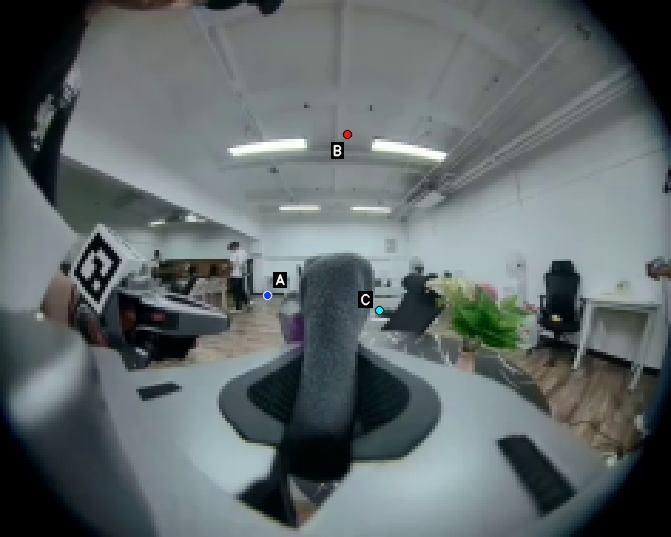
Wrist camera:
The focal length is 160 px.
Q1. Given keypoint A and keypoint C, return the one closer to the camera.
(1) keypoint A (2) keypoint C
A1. 2

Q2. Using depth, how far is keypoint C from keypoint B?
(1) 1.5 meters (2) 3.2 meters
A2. 2

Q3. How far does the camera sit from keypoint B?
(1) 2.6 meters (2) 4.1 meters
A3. 1

